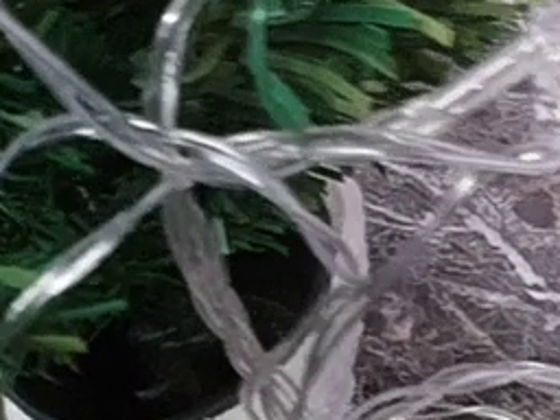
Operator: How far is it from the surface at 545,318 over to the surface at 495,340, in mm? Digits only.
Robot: 18
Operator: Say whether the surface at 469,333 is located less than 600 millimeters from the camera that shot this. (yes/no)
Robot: yes
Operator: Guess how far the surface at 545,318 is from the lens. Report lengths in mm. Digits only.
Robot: 229
